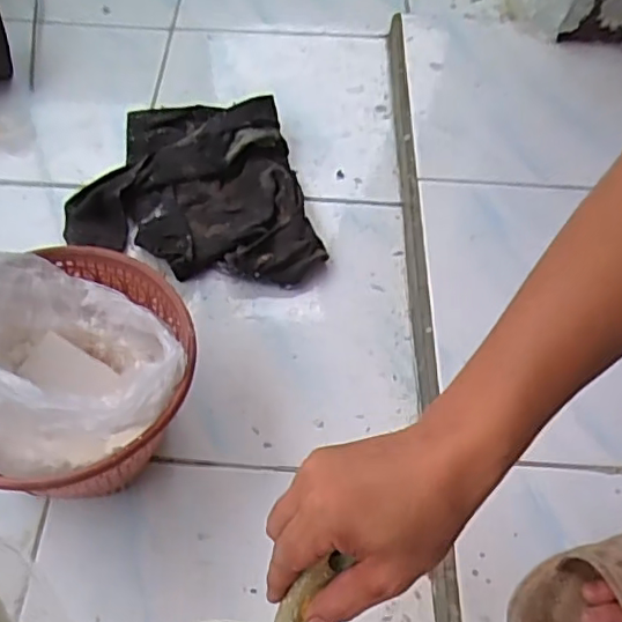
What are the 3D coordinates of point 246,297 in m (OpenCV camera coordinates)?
(-0.059, -0.011, 0.603)

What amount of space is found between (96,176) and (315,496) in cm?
49.5

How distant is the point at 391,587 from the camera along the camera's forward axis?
1.029 feet

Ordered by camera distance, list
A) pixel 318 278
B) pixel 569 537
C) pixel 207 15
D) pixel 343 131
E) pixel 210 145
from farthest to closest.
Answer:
1. pixel 207 15
2. pixel 343 131
3. pixel 210 145
4. pixel 318 278
5. pixel 569 537

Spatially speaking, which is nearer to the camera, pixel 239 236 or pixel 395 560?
pixel 395 560

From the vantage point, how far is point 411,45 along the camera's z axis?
2.708ft

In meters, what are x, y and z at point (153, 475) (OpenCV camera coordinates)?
(-0.119, 0.124, 0.487)

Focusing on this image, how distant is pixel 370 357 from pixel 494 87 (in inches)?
15.06

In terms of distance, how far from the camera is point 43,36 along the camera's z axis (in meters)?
0.90

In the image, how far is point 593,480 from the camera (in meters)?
0.48

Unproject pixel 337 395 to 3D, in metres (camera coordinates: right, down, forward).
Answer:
(0.021, 0.071, 0.553)

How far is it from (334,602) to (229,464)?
7.76 inches

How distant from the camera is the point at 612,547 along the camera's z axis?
1.368 feet

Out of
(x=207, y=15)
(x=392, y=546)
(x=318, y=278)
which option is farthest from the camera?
(x=207, y=15)

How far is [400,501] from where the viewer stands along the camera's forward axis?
311 mm

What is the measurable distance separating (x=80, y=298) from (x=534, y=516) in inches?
14.23

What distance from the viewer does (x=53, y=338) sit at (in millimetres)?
477

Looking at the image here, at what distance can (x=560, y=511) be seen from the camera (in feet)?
1.55

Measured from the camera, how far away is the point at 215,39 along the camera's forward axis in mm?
876

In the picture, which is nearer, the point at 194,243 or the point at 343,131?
the point at 194,243

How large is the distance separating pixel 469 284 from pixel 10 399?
0.39 meters

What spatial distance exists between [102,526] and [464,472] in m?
0.27

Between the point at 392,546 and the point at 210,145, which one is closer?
the point at 392,546
